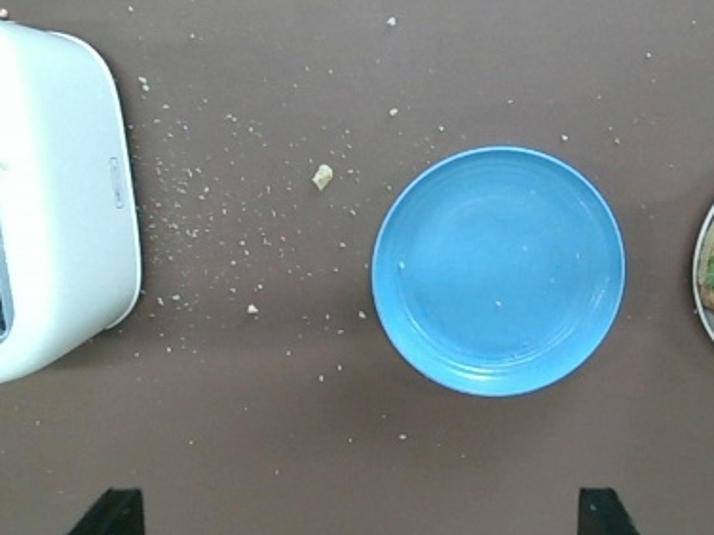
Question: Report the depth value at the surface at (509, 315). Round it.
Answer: 0.59 m

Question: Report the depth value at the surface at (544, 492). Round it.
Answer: 0.62 m

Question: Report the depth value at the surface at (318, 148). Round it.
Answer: 0.58 m

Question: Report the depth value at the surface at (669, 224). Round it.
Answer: 0.58 m

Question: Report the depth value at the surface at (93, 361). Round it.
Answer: 0.62 m

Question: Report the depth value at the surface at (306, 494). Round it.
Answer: 0.63 m

